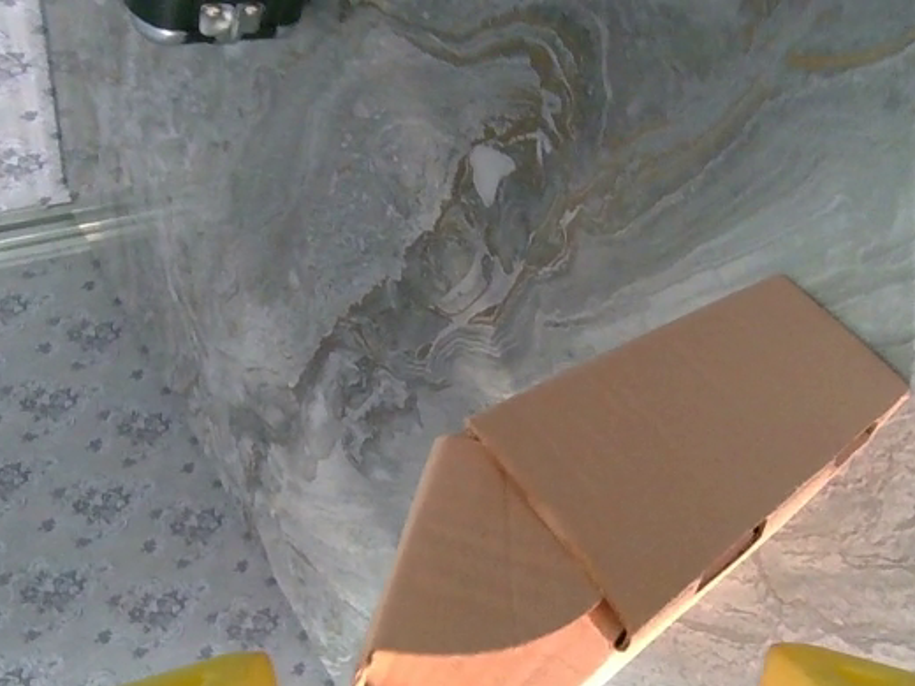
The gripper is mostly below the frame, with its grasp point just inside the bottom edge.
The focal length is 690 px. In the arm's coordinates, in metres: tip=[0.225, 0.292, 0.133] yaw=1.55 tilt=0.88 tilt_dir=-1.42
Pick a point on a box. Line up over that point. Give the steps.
Box: at (651, 458)
Going straight down, the gripper lands at: (597, 625)
Gap right in the image ~ -0.012 m (measured parallel to the ground, though from here the point appears right of the landing spot)
Gap up in the image ~ 0.012 m
Image right, in the arm's axes = (cos(yaw), sin(yaw)) = (cos(1.55), sin(1.55)) = (0.021, 1.000)
Image up, in the arm's axes = (-sin(yaw), cos(yaw)) = (-1.000, 0.021)
Move = gap right * image right + gap up * image up = -0.012 * (0.021, 1.000) + 0.012 * (-1.000, 0.021) = (-0.012, -0.012) m
Target = tip + move = (0.225, 0.292) + (-0.012, -0.012) = (0.213, 0.280) m
Distance to move = sqrt((-0.012)**2 + (-0.012)**2) = 0.017 m
Lined up to begin with (within 0.02 m)? 0.017 < 0.02, so yes
